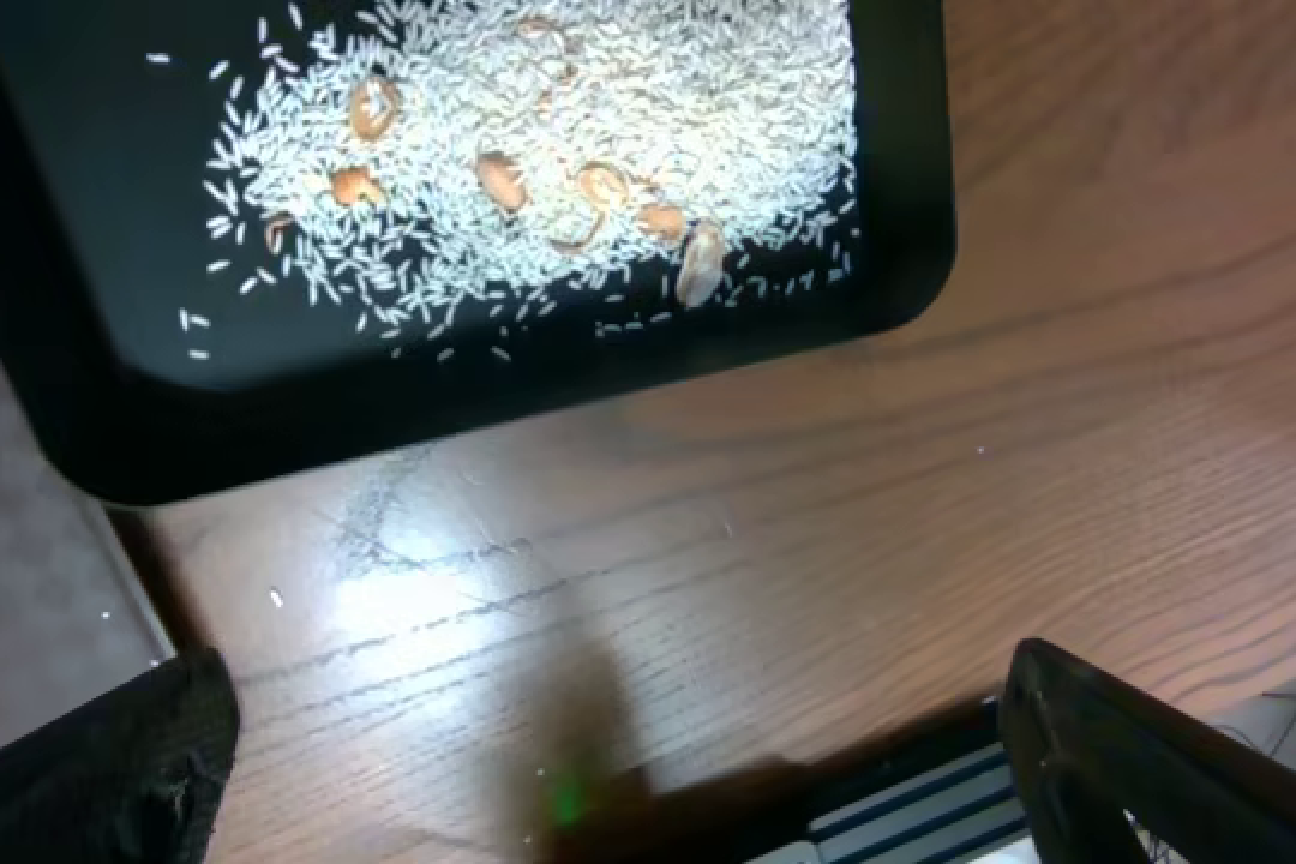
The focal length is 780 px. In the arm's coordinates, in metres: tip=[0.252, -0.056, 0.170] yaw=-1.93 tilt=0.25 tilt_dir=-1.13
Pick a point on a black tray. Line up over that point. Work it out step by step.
Black tray: pixel (42, 154)
Spot straight below the gripper: (515, 418)
Error right in the picture ~ -0.134 m
Error up in the picture ~ 0.079 m
Picture right, in the arm's axes = (cos(yaw), sin(yaw)) = (cos(-1.93), sin(-1.93)) = (-0.352, -0.936)
Picture up, in the arm's axes = (-sin(yaw), cos(yaw)) = (0.936, -0.352)
Move = error right * picture right + error up * picture up = -0.134 * (-0.352, -0.936) + 0.079 * (0.936, -0.352) = (0.121, 0.098) m
Target = tip + move = (0.252, -0.056) + (0.121, 0.098) = (0.373, 0.042) m
Distance to move = sqrt(0.121**2 + 0.098**2) = 0.156 m
Lined up before moving (within 0.02 m)? 0.156 >= 0.02, so no
